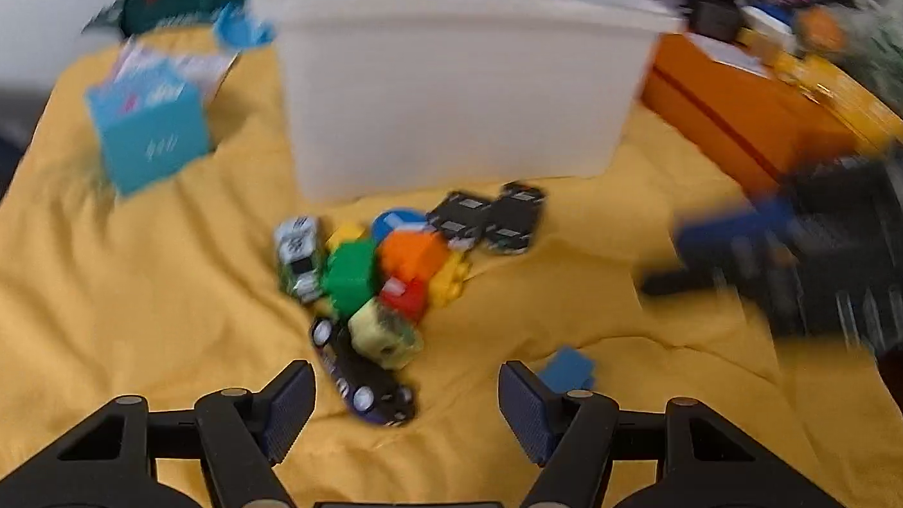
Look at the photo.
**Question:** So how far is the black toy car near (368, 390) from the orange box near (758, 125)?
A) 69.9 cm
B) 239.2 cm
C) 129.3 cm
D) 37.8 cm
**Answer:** D)

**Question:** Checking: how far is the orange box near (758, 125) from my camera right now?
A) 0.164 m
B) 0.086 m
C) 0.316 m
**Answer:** C)

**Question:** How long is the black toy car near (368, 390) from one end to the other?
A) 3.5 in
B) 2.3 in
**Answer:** B)

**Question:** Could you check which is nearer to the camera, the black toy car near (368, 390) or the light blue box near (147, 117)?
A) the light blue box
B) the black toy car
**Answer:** B)

